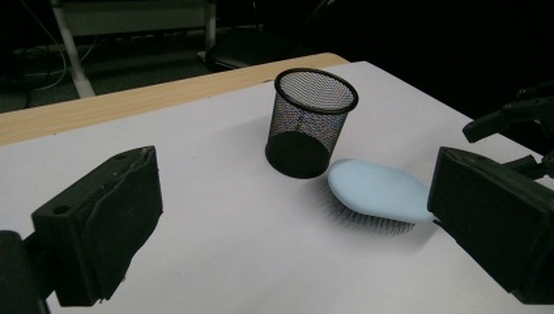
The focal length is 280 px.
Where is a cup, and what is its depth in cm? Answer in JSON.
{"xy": [316, 97], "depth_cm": 34.1}
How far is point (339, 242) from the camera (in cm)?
28.1
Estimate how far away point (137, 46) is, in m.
1.867
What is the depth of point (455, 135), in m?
0.467
